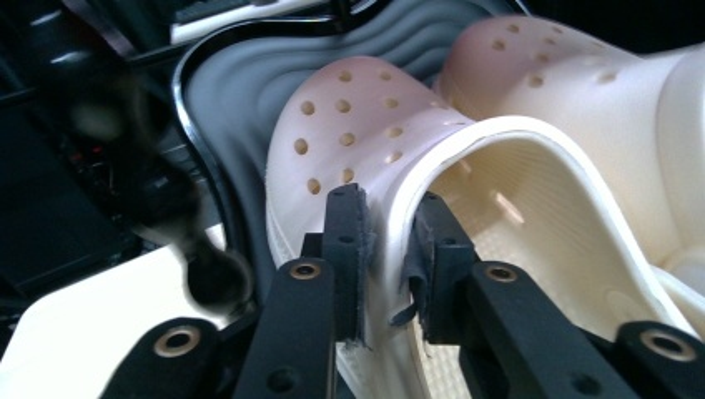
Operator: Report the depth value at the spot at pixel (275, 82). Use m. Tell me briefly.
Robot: The spot at pixel (275, 82) has a depth from the camera of 0.261 m.
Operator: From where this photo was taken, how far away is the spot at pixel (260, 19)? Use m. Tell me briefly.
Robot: The z-distance from the camera to the spot at pixel (260, 19) is 0.270 m.
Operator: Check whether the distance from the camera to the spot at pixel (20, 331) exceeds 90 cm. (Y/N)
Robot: N
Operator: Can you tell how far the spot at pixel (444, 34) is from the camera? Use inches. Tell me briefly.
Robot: The estimated depth of the spot at pixel (444, 34) from the camera is 11.5 in.
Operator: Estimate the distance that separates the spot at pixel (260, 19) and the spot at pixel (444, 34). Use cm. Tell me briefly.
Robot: The spot at pixel (260, 19) and the spot at pixel (444, 34) are 14.6 cm apart.
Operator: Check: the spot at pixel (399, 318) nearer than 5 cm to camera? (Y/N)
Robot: N
